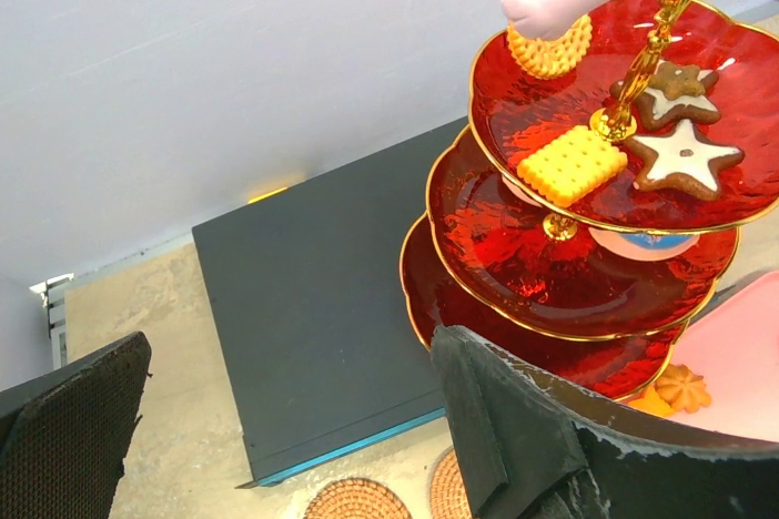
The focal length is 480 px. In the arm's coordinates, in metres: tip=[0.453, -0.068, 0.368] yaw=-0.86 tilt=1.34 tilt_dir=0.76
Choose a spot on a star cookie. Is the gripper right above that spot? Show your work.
Star cookie: pixel (684, 161)
Spot straight below the gripper: (383, 460)
Offset right in the image ≈ 0.172 m
Offset up in the image ≈ 0.101 m
Image right, in the arm's axes = (cos(yaw), sin(yaw)) = (cos(-0.86), sin(-0.86)) = (0.652, -0.758)
Image up, in the arm's axes = (-sin(yaw), cos(yaw)) = (0.758, 0.652)
Move = offset right × image right + offset up × image up = 0.172 × (0.652, -0.758) + 0.101 × (0.758, 0.652) = (0.189, -0.065) m
New position = tip + move = (0.453, -0.068) + (0.189, -0.065) = (0.642, -0.133) m
Length of the move = √(0.189² + (-0.065)²) = 0.200 m
Lined up (within 0.02 m)? 0.200 ≥ 0.02, so no
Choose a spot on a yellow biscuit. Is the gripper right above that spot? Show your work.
Yellow biscuit: pixel (579, 161)
Spot straight below the gripper: (383, 460)
Offset right in the image ≈ 0.125 m
Offset up in the image ≈ 0.107 m
Image right, in the arm's axes = (cos(yaw), sin(yaw)) = (cos(-0.86), sin(-0.86)) = (0.652, -0.758)
Image up, in the arm's axes = (-sin(yaw), cos(yaw)) = (0.758, 0.652)
Move = offset right × image right + offset up × image up = 0.125 × (0.652, -0.758) + 0.107 × (0.758, 0.652) = (0.163, -0.025) m
New position = tip + move = (0.453, -0.068) + (0.163, -0.025) = (0.616, -0.093) m
Length of the move = √(0.163² + (-0.025)²) = 0.165 m
Lined up (within 0.02 m)? 0.165 ≥ 0.02, so no
